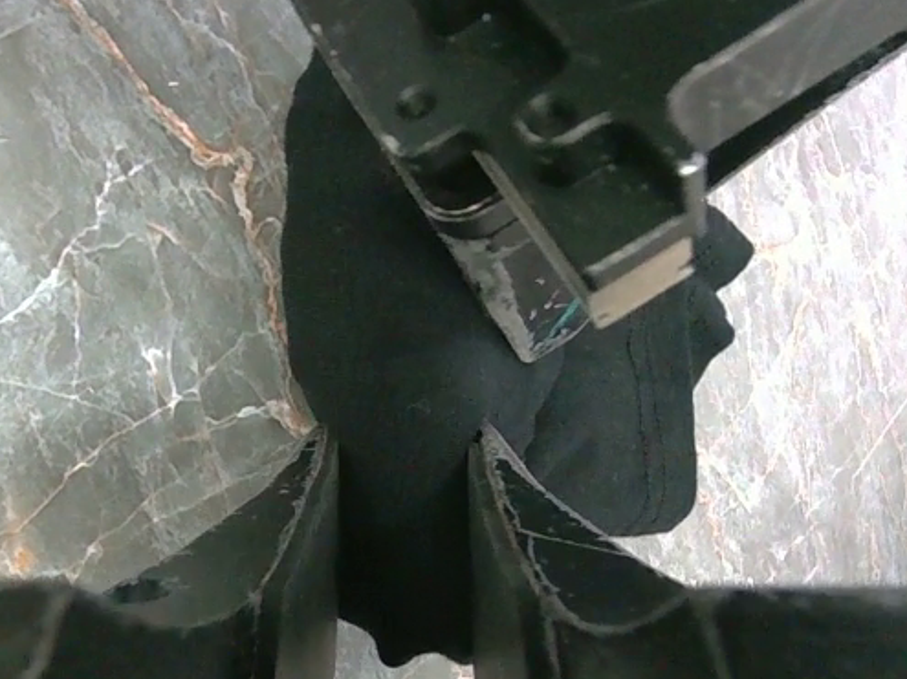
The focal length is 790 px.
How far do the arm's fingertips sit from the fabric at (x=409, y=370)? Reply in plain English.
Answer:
The distance from the fingertips to the fabric at (x=409, y=370) is 24 millimeters.
